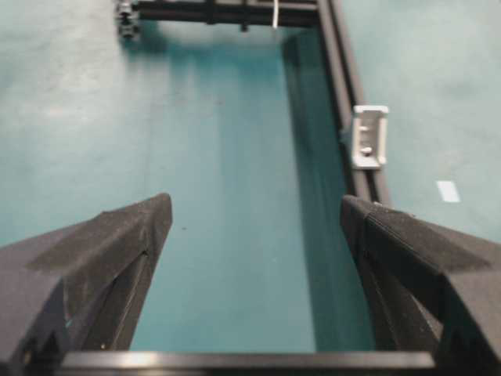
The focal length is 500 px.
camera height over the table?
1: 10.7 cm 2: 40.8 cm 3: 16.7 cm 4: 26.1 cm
4
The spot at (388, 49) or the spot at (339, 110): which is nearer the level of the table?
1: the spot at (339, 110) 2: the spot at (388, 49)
2
